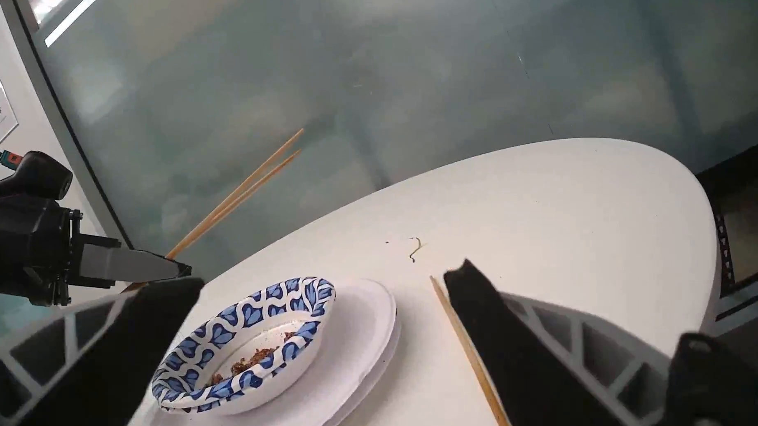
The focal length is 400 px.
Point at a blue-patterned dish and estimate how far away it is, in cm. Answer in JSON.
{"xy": [294, 305], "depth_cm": 41.7}
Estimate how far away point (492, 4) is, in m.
0.877
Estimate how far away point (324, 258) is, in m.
0.662
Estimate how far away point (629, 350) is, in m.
0.063
